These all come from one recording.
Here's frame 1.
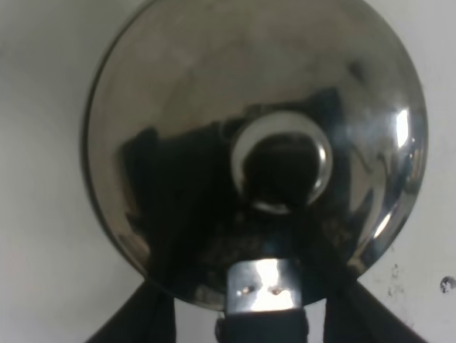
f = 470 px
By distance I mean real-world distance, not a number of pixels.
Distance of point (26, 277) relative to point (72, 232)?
1.0 inches
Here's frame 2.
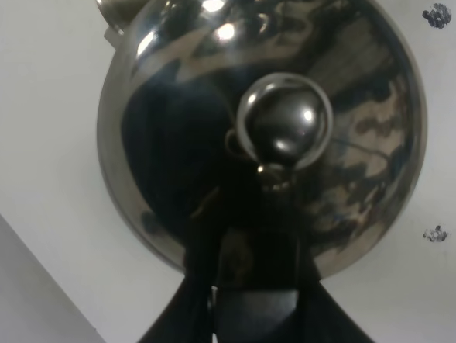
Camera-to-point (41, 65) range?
11.4 inches
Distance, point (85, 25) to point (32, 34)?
1.7 inches
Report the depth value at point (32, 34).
11.0 inches
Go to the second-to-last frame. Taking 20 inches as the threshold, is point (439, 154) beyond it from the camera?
nope
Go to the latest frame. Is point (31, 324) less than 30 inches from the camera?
yep
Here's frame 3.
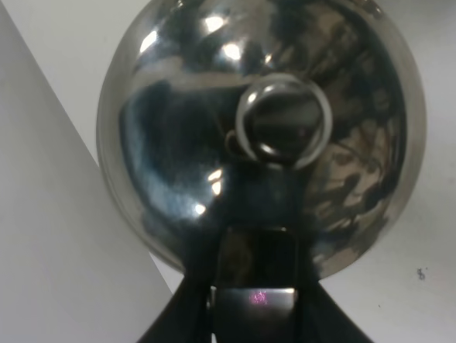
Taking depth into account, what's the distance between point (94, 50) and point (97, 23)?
0.8 inches
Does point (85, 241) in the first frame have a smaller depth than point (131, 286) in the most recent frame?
yep
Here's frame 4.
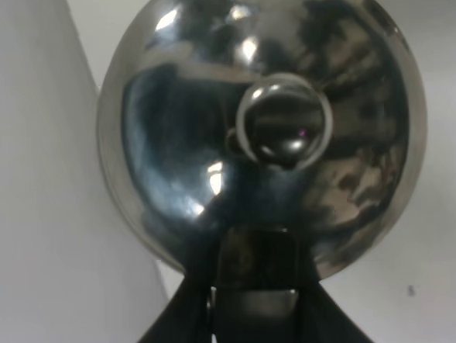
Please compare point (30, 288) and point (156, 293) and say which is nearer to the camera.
point (30, 288)
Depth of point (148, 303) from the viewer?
16.5 inches
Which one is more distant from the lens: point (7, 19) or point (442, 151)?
point (7, 19)
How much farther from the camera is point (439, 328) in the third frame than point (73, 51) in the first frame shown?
1.9 inches
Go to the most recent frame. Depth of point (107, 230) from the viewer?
15.6 inches
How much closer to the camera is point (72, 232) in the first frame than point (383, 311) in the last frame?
2.6 inches
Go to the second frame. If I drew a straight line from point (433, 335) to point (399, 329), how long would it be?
0.7 inches
